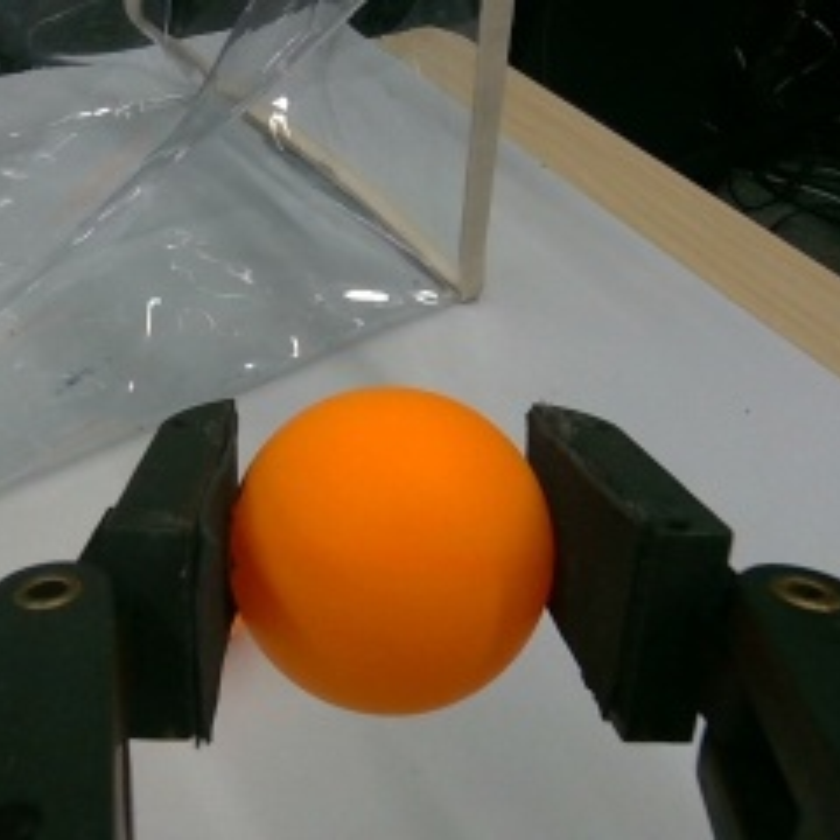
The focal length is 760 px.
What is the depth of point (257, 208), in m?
0.350
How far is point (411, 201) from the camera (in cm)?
35.4
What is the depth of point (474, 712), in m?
0.204
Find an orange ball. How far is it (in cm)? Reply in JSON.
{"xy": [390, 547], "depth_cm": 7.6}
